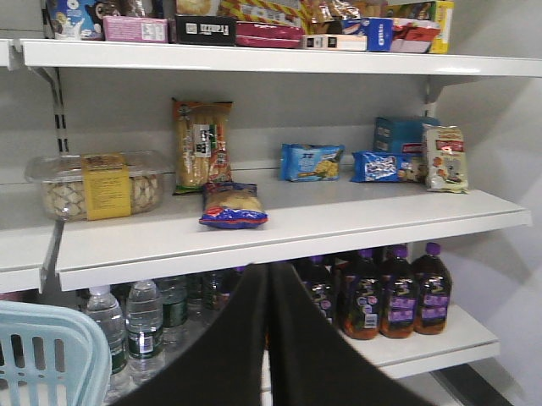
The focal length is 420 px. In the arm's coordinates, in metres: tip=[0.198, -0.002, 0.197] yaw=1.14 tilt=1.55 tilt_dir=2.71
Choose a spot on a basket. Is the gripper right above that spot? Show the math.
Basket: at (55, 355)
Going straight down, the gripper lands: below the image
Error right in the image ≈ -0.169 m
Error up in the image ≈ 0.178 m
Image right, in the arm's axes = (cos(yaw), sin(yaw)) = (cos(1.14), sin(1.14)) = (0.418, 0.909)
Image up, in the arm's axes = (-sin(yaw), cos(yaw)) = (-0.909, 0.418)
Move = error right × image right + error up × image up = -0.169 × (0.418, 0.909) + 0.178 × (-0.909, 0.418) = (-0.232, -0.079) m
Target = tip + move = (0.198, -0.002) + (-0.232, -0.079) = (-0.034, -0.081) m
Distance to move = √((-0.232)² + (-0.079)²) = 0.245 m
Lined up (within 0.02 m)? 0.245 ≥ 0.02, so no
